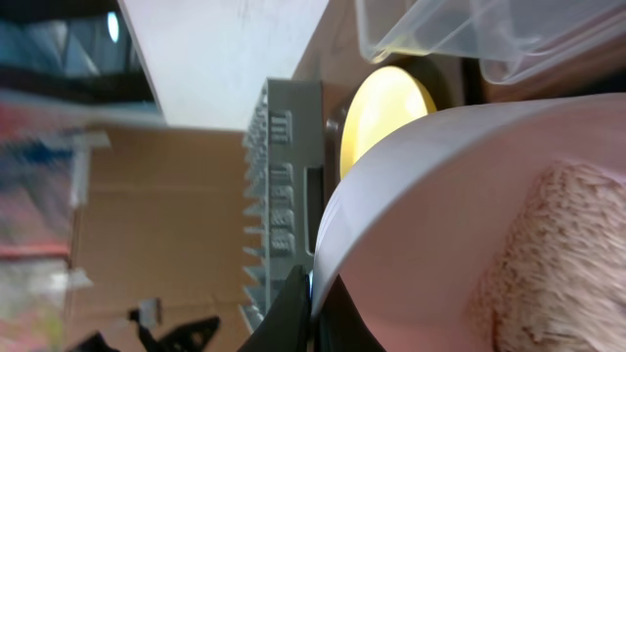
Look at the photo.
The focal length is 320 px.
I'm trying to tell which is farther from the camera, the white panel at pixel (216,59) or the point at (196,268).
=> the point at (196,268)
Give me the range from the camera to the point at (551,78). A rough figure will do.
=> 181 millimeters
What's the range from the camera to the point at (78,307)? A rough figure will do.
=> 964 millimeters
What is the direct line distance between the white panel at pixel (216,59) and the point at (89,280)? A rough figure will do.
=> 802 millimeters
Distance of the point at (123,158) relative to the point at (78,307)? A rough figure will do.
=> 480 millimeters
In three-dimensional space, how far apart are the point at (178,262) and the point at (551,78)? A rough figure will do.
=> 1095 millimeters
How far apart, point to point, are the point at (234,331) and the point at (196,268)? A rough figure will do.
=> 245 millimeters
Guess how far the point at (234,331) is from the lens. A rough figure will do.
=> 1045 millimeters
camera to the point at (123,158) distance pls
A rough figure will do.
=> 1072 millimeters
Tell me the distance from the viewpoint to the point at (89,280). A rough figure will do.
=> 983 millimeters
